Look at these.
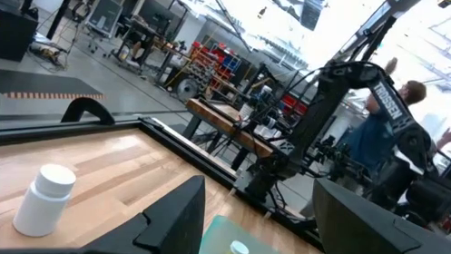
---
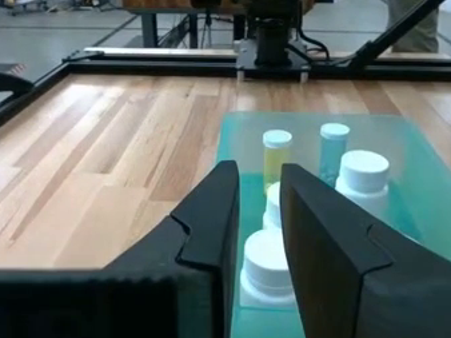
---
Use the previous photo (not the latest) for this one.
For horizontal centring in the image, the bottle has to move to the right.
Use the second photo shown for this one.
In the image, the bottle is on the right.
